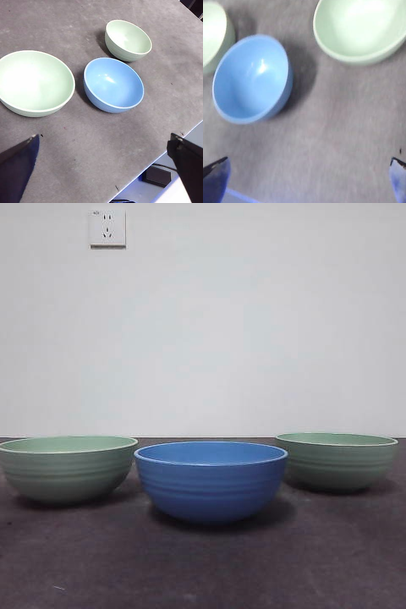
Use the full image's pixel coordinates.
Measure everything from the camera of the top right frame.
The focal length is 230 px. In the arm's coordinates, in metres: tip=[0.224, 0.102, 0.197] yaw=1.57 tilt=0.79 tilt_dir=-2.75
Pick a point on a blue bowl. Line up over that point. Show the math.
Blue bowl: pixel (252, 77)
Spot straight below the gripper: (361, 185)
Gap right in the picture: about -0.178 m
Gap up in the picture: about 0.185 m
Picture right, in the arm's axes = (cos(yaw), sin(yaw)) = (cos(1.57), sin(1.57)) = (0.001, 1.000)
Picture up, in the arm's axes = (-sin(yaw), cos(yaw)) = (-1.000, 0.001)
Move = gap right * picture right + gap up * picture up = -0.178 * (0.001, 1.000) + 0.185 * (-1.000, 0.001) = (-0.185, -0.178) m
Target = tip + move = (0.224, 0.102) + (-0.185, -0.178) = (0.039, -0.076) m
Length of the move = sqrt((-0.185)^2 + (-0.178)^2) = 0.257 m
Lined up already (within 0.02 m)? 0.257 >= 0.02, so no
